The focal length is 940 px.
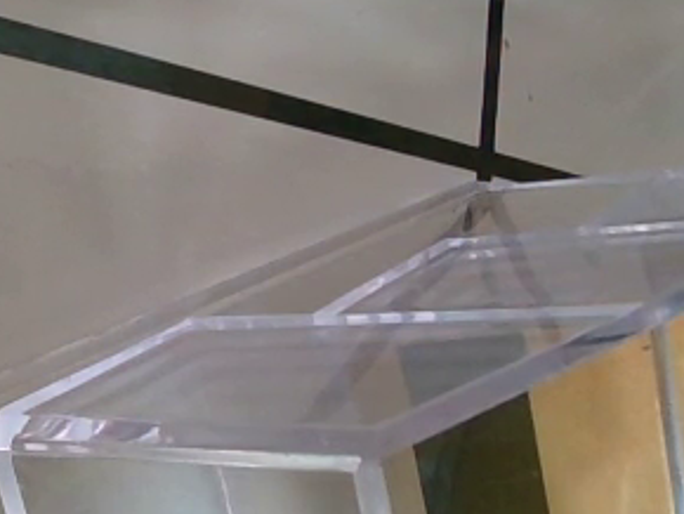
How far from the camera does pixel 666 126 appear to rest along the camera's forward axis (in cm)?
20.0

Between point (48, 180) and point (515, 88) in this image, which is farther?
point (515, 88)

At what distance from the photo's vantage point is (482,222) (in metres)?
0.152

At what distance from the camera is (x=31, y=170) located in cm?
10.0

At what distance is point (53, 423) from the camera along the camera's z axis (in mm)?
102

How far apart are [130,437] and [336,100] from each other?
0.058m

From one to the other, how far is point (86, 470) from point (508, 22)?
0.337 feet

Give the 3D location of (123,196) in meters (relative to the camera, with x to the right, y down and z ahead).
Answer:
(-0.026, -0.007, 0.109)

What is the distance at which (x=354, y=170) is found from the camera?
137mm

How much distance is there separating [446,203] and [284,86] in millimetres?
37

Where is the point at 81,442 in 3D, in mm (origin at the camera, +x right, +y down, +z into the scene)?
(-29, 21, 102)

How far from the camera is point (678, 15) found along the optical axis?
202mm

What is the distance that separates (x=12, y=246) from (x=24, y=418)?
1.9cm

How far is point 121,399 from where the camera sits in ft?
0.343

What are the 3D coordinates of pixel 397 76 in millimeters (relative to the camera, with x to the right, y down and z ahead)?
(8, -27, 143)

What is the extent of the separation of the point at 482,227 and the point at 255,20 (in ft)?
0.167

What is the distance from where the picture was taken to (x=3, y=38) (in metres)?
0.097

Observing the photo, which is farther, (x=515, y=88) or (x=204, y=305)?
(x=515, y=88)

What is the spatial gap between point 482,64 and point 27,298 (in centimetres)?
8.8

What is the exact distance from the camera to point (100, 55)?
0.106 meters
